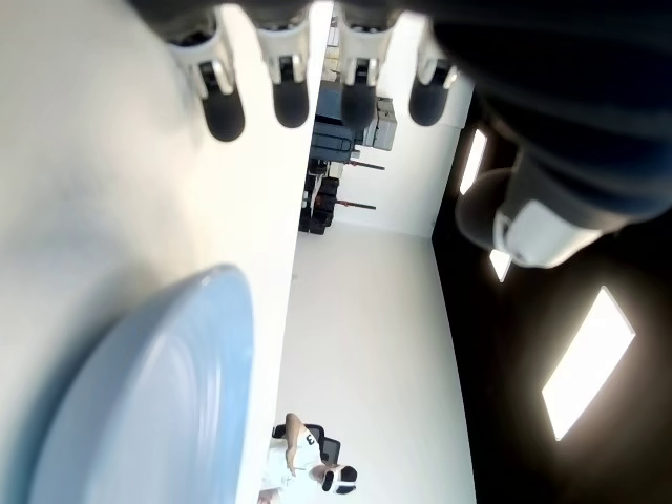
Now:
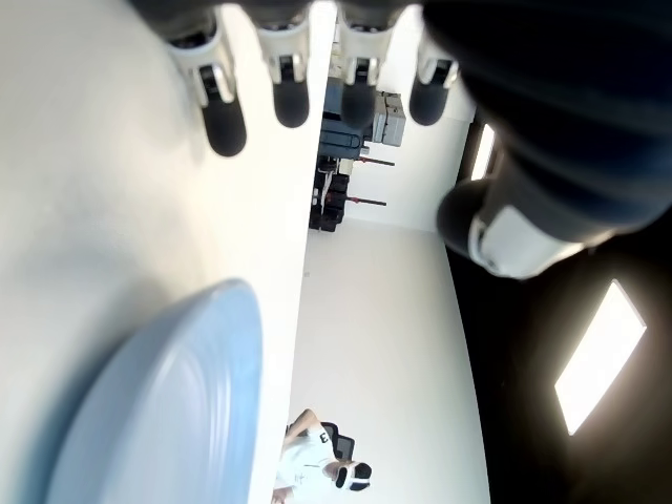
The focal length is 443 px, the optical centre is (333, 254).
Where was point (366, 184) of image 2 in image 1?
[356, 187]
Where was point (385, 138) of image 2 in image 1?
[376, 142]
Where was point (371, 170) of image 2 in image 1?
[361, 174]
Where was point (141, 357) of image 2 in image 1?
[131, 339]
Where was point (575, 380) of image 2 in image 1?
[563, 386]
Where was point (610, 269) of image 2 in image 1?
[599, 276]
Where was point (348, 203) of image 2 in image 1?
[337, 206]
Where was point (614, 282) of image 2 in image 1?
[603, 289]
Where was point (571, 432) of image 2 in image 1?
[559, 437]
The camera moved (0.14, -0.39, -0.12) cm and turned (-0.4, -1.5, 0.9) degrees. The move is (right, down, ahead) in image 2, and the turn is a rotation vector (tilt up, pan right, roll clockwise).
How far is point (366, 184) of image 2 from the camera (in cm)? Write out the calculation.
In image 1: (356, 187)
Lens distortion: small
Corrected for the turn = (356, 187) rotated by (0.4, 1.5, -0.9) degrees = (367, 183)
Disparity in x = 367 - 366 = 1 px, too small to triangulate
Estimated depth ~ 629.9 cm
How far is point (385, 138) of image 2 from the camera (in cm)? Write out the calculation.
In image 1: (376, 142)
Lens distortion: small
Corrected for the turn = (376, 142) rotated by (0.4, 1.5, -0.9) degrees = (386, 138)
Disparity in x = 386 - 385 = 1 px, too small to triangulate
Estimated depth ~ 573.1 cm
